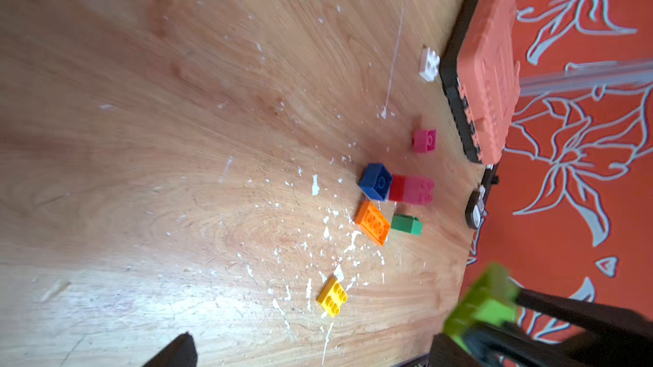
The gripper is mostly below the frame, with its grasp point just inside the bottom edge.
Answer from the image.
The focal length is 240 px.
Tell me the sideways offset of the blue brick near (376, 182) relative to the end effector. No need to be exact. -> Right: 7 cm.
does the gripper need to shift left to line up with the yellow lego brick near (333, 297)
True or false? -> False.
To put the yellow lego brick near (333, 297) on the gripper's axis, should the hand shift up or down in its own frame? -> Down.
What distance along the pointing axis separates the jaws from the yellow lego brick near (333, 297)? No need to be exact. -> ~14 cm.
